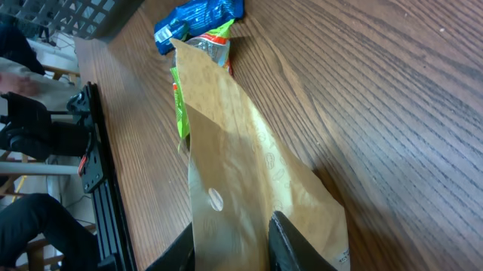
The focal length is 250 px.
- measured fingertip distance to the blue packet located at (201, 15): 33 centimeters
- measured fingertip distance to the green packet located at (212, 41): 26 centimeters
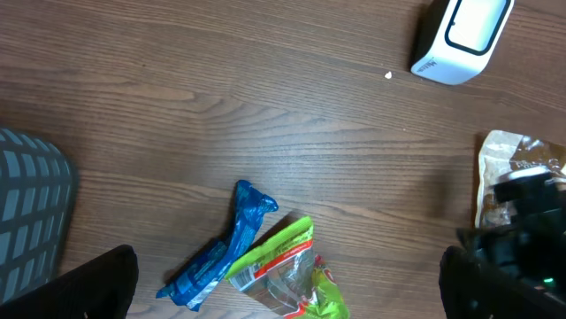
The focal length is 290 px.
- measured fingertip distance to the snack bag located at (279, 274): 27 centimeters
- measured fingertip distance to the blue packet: 29 centimeters
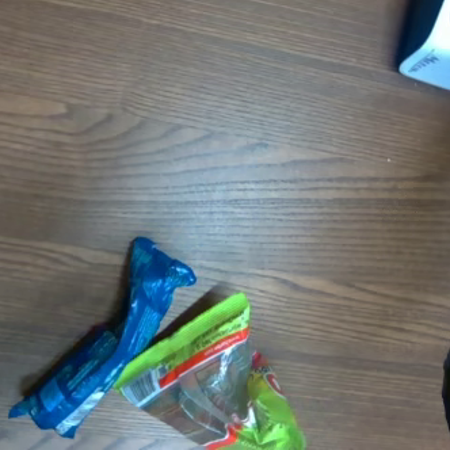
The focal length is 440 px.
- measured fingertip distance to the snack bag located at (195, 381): 27 centimeters
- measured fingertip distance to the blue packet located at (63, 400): 29 centimeters
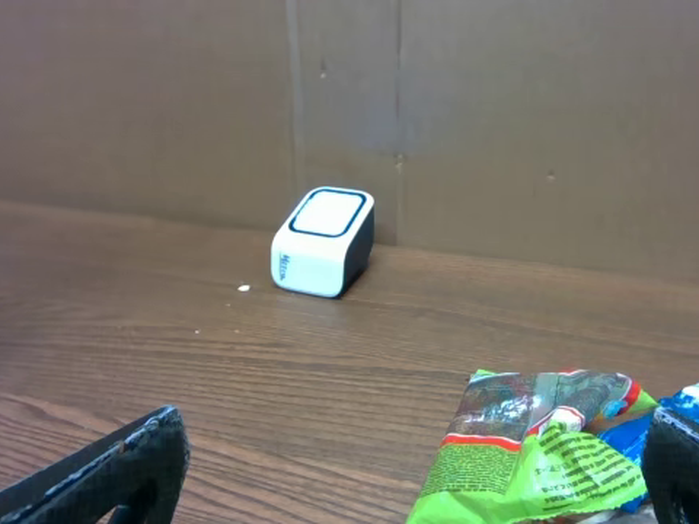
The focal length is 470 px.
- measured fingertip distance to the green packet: 18 centimeters
